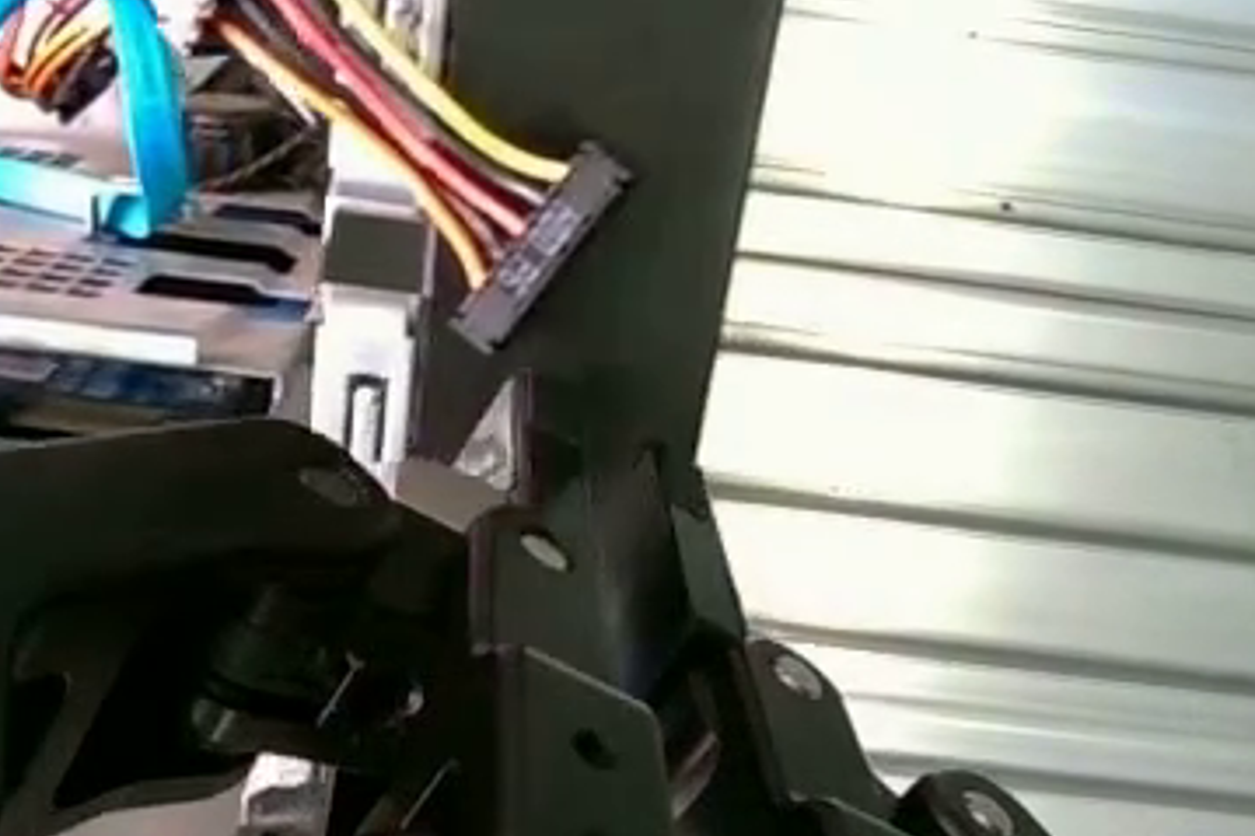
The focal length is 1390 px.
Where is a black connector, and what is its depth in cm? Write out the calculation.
Pixel: (487, 316)
Edges: (469, 341), (610, 158)
Apparent span = √((610 − 469)² + (341 − 158)²) = 231 px
True span ≈ 2.4 cm
Depth = focal length × true span / apparent span = 1390 × 2.4 / 231 = 14.4 cm
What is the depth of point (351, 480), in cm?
11.7
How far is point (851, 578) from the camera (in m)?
0.374
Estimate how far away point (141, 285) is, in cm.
22.6
